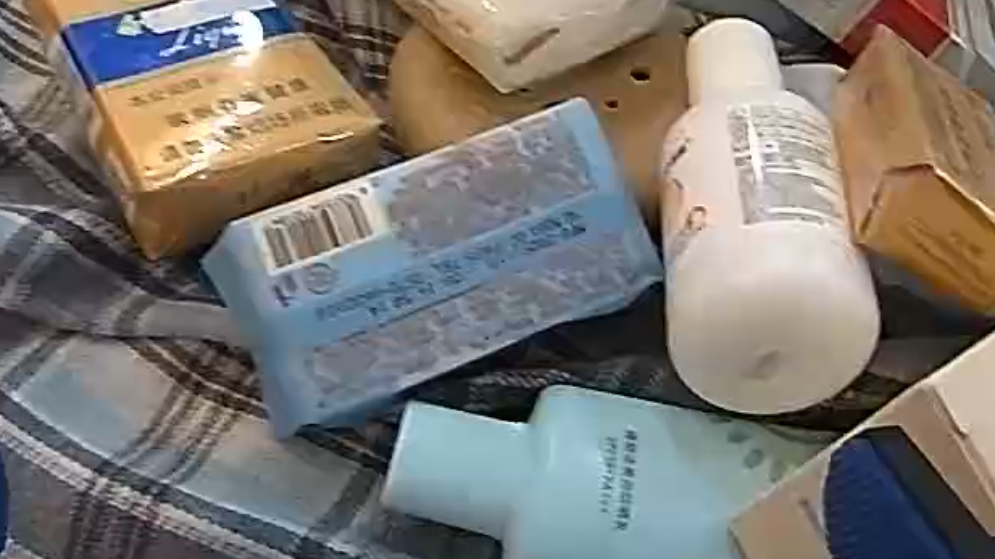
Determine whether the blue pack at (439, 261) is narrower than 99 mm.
Yep.
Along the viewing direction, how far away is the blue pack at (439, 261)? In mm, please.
180 mm.
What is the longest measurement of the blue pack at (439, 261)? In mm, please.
77 mm.
